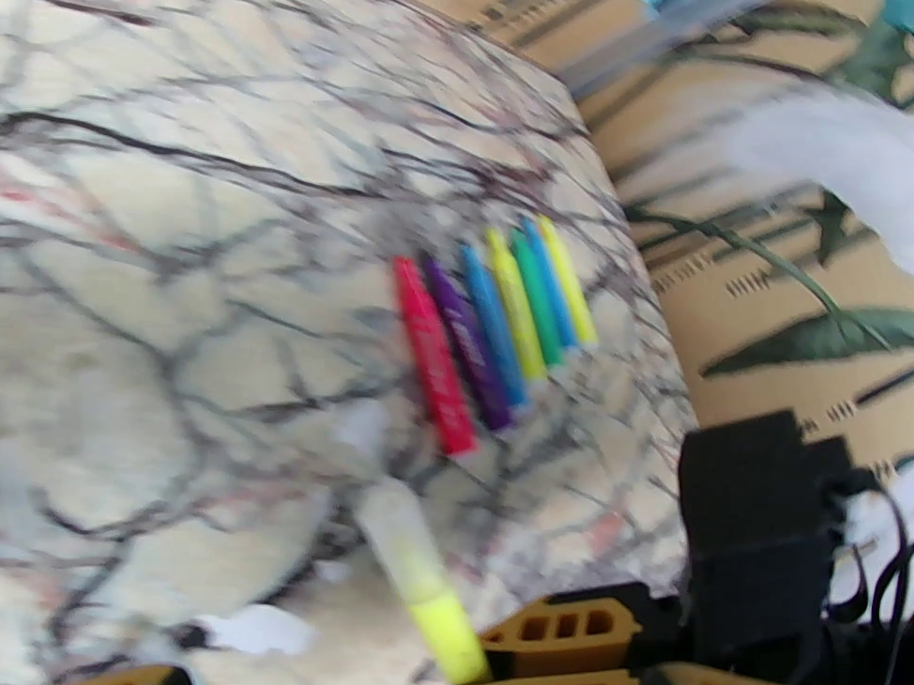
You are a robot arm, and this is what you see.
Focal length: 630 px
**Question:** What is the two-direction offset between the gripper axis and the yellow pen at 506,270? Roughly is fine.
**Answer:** You'd move 8 centimetres right and 4 centimetres down.

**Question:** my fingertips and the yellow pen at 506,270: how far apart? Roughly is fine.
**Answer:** 37 centimetres from the fingertips.

